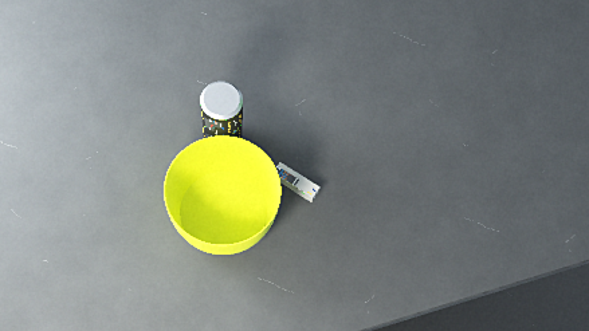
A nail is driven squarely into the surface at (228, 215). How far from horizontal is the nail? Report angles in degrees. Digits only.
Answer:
90
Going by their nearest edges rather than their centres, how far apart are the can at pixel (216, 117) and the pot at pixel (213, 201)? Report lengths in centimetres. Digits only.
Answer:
0.6
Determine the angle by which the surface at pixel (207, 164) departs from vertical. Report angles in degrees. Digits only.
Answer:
13
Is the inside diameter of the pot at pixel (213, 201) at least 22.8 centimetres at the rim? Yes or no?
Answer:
No.
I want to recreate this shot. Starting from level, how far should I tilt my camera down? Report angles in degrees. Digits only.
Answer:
68
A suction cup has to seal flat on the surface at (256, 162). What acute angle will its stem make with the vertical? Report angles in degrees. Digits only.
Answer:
84
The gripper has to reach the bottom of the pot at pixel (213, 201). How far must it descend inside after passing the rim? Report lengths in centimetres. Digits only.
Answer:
9.0
